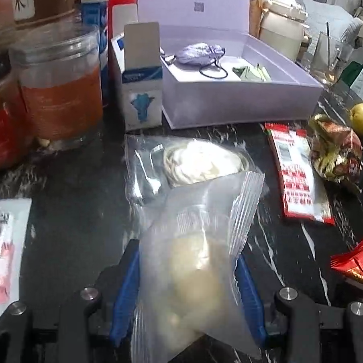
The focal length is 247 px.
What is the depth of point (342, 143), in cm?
21.7
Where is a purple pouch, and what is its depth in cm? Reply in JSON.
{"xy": [197, 54], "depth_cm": 35.7}
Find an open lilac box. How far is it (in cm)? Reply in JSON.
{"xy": [227, 88], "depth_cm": 25.0}
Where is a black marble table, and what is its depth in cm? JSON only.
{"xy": [74, 208], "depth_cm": 18.7}
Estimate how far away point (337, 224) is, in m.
0.209
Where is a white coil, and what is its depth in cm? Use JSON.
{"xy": [195, 164], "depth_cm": 21.5}
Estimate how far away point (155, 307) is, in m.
0.098
